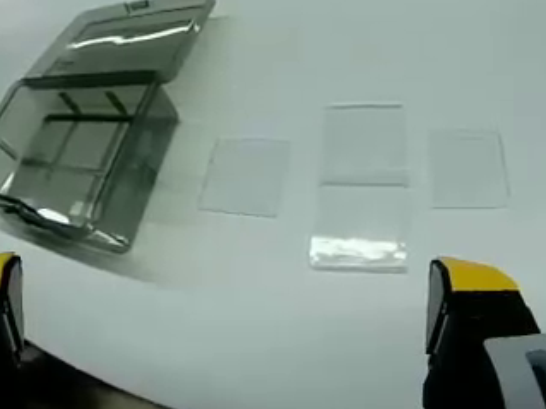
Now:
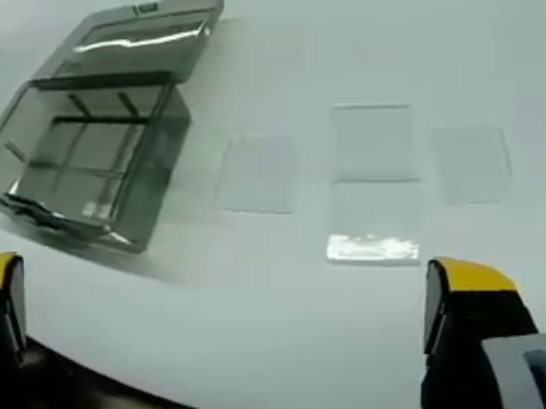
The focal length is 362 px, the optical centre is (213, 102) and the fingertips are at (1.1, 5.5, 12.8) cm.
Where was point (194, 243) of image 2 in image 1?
[179, 244]
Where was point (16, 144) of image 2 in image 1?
[8, 143]
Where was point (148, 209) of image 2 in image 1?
[132, 209]
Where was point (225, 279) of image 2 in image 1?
[209, 281]
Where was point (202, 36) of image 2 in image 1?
[191, 34]
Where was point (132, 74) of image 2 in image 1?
[119, 73]
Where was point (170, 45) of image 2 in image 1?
[159, 42]
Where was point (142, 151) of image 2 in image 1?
[126, 150]
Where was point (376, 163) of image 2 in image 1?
[365, 164]
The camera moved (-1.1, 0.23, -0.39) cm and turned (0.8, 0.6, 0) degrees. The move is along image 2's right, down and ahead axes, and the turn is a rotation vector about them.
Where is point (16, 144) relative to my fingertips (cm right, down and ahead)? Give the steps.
Same point in image 1: (8, 143)
Lens distortion: too large to triangulate
Depth by eye ≈ 28.8 cm
Right of the camera ≈ -17.7 cm
Down from the camera ≈ 3.8 cm
Offset = (right, down, depth) - fingertips = (-17.7, 3.8, 28.8) - (1.1, 5.5, 12.8) = (-18.8, -1.7, 16.0) cm
Between the fingers? no
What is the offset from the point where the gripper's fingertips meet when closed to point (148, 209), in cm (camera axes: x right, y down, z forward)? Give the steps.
Same point in image 1: (132, 209)
Lens distortion: small
Without the rotation = (132, 209) rotated by (-0.8, -0.6, 0) degrees = (128, 215)
Shift in x = 128 - 148 = -20 px
Pixels from centre = 128 - 213 = -85 px
Depth = (focal length * move right - pixels from centre * move ahead) / shift = (362 * (-1.1) - (-85) * (-0.39)) / (-20) = (-398.2 - 33.15) / (-20) = -431.35 / (-20) = 21.6 cm
Right of the camera ≈ -4.1 cm
Down from the camera ≈ 6.7 cm
Offset = (right, down, depth) - fingertips = (-4.1, 6.7, 21.6) - (1.1, 5.5, 12.8) = (-5.2, 1.2, 8.8) cm
Between the fingers? no
